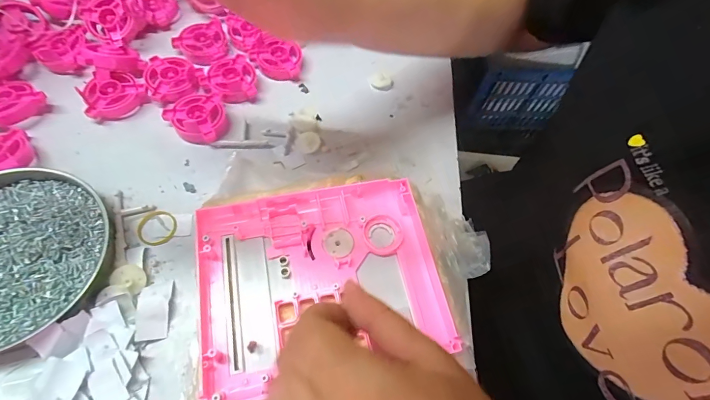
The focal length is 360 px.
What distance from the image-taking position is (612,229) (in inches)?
7.32

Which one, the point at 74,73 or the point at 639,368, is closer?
the point at 639,368

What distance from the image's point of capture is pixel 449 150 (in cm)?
36.5

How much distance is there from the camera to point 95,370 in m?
0.238

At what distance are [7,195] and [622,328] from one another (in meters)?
0.422

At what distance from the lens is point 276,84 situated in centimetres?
37.9

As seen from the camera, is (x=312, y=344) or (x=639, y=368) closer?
(x=312, y=344)

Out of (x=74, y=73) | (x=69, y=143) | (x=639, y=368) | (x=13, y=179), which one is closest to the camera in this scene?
(x=639, y=368)

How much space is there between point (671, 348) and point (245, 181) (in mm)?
294

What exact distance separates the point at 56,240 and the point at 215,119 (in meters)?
0.156

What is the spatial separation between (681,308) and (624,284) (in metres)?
0.022

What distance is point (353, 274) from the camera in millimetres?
265

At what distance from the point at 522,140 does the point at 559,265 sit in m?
0.950

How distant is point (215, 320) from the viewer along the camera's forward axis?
9.65 inches

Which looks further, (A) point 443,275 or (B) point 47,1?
(B) point 47,1

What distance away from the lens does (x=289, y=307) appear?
0.829 ft

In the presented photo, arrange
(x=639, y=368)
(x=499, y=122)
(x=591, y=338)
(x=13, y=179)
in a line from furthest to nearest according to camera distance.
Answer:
1. (x=499, y=122)
2. (x=13, y=179)
3. (x=591, y=338)
4. (x=639, y=368)

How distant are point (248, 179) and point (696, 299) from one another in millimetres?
297

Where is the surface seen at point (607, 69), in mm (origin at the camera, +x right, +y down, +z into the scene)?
(147, -76, 212)

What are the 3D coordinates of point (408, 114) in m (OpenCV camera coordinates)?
(0.057, -0.091, 0.384)

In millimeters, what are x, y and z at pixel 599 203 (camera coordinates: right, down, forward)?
(130, 2, 193)

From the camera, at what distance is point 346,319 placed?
176mm

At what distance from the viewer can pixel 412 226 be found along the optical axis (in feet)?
0.938
